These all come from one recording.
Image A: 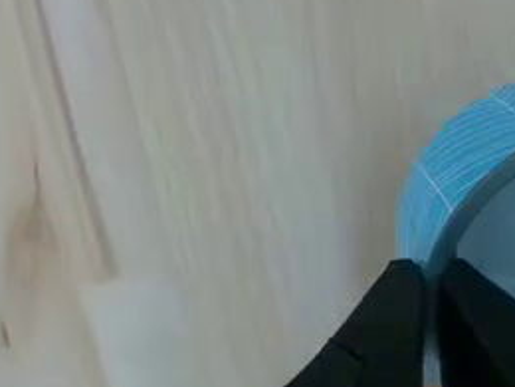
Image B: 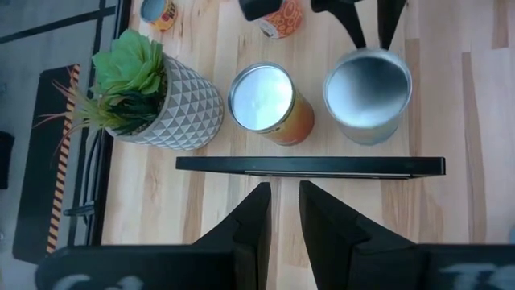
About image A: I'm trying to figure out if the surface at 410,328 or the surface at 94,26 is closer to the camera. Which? the surface at 410,328
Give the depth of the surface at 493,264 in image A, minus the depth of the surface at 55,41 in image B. -205.6 cm
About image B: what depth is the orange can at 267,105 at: 24.6 cm
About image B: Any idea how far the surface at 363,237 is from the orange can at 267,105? 19.5 cm
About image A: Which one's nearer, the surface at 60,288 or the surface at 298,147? the surface at 298,147
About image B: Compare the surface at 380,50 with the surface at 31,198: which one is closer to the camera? the surface at 380,50
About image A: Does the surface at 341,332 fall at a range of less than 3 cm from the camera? no
